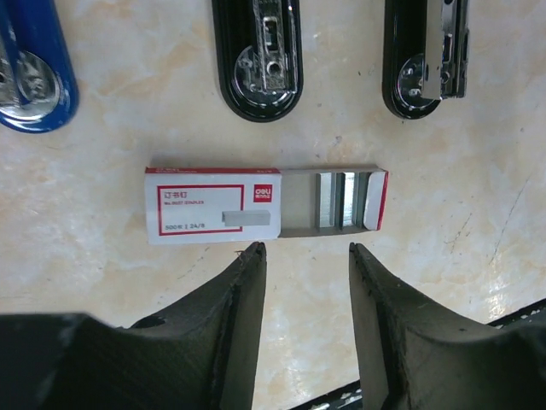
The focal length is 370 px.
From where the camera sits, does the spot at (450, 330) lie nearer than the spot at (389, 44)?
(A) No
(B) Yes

(B)

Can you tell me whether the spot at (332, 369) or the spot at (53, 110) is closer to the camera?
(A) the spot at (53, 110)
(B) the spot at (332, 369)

(A)

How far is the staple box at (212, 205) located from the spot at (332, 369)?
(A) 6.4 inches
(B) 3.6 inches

(A)

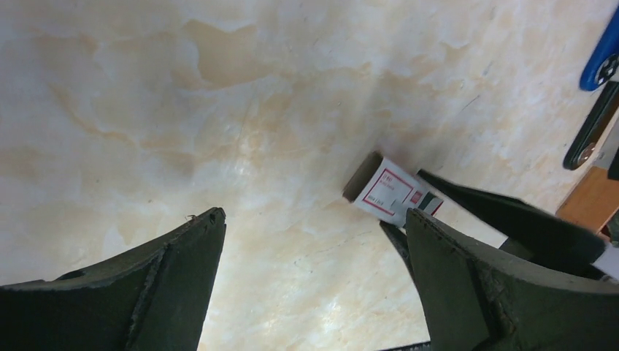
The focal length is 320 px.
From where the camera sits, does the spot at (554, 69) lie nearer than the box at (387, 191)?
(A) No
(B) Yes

(A)

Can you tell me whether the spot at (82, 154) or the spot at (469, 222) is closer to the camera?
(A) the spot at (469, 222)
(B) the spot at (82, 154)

(B)

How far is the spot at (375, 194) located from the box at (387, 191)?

0.4 inches.

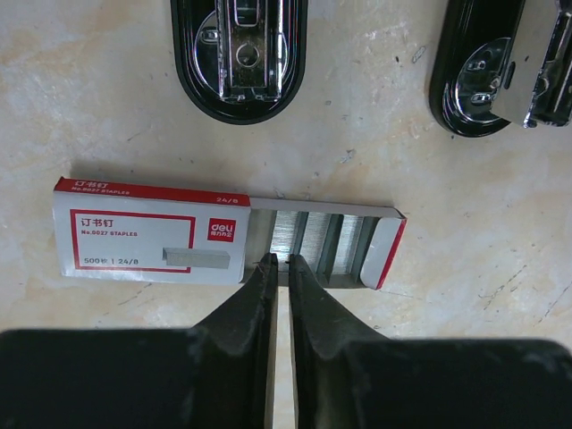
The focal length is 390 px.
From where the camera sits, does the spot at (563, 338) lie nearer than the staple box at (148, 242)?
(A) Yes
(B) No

(B)

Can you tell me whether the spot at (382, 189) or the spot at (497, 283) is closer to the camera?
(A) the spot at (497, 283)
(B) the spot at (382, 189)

(B)

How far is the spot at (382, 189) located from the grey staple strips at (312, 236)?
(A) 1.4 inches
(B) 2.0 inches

(A)

